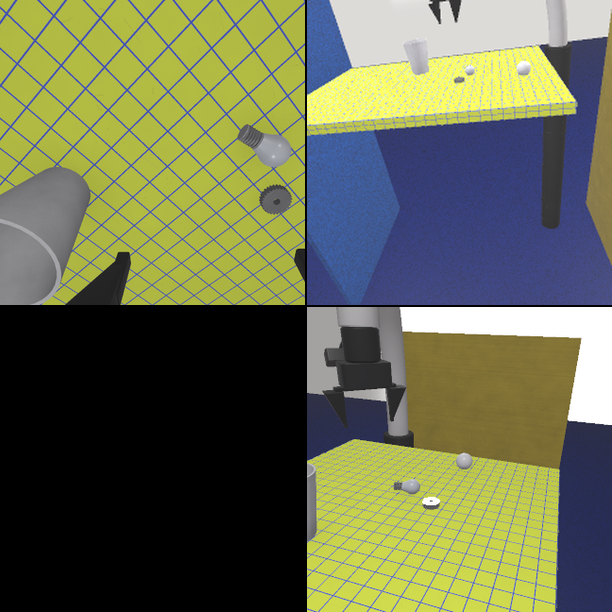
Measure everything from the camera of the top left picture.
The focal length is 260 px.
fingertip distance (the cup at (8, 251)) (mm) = 195
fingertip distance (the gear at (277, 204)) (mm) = 181
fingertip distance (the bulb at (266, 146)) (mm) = 142
